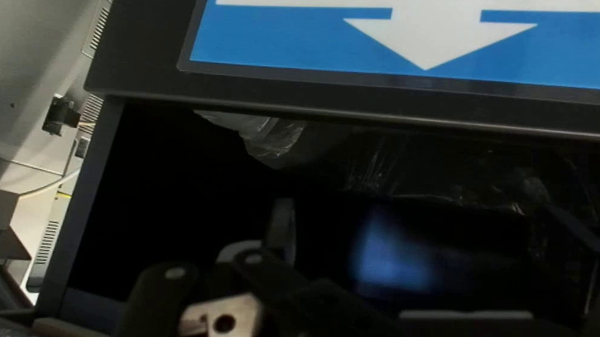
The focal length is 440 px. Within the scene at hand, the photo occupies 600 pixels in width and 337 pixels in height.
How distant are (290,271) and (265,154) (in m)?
0.333

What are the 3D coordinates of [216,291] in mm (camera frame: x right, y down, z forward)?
(-21, 31, 113)

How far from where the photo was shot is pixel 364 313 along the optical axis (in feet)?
0.287

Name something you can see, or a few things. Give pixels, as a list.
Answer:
- clear liner [271,139]

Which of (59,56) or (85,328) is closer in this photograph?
(85,328)

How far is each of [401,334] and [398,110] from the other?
0.505ft

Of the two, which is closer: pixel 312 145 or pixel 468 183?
pixel 312 145

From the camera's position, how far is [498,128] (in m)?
0.200

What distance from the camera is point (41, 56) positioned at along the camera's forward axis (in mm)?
652

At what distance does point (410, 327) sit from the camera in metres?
0.092

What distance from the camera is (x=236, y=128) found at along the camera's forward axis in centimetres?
38.6

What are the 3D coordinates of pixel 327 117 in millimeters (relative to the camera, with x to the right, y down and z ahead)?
(15, -28, 236)

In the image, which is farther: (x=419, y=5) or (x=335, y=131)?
(x=335, y=131)

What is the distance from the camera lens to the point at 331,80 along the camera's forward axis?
0.762ft

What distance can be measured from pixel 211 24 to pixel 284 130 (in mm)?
166

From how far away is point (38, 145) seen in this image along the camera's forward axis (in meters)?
0.664

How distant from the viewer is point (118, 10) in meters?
0.297
